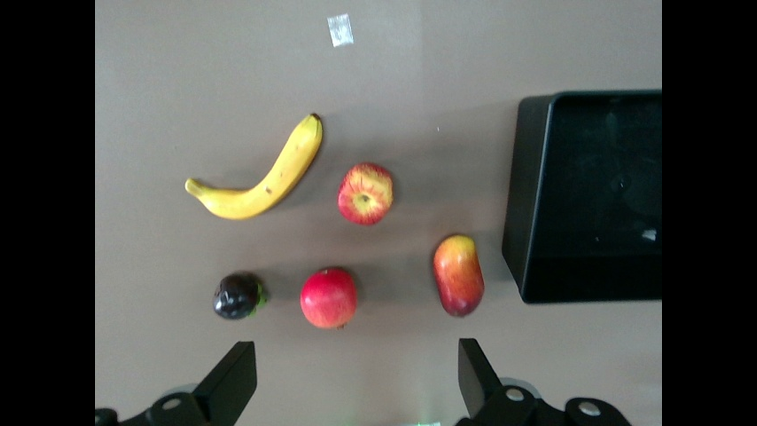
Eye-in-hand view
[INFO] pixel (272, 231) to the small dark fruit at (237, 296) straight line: 3.9 inches
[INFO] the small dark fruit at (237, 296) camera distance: 18.4 inches
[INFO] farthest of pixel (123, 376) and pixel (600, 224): Pixel (123, 376)
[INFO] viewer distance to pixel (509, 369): 22.7 inches
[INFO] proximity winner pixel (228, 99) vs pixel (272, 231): Pixel (228, 99)
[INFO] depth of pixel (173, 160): 17.3 inches
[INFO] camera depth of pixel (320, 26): 15.1 inches
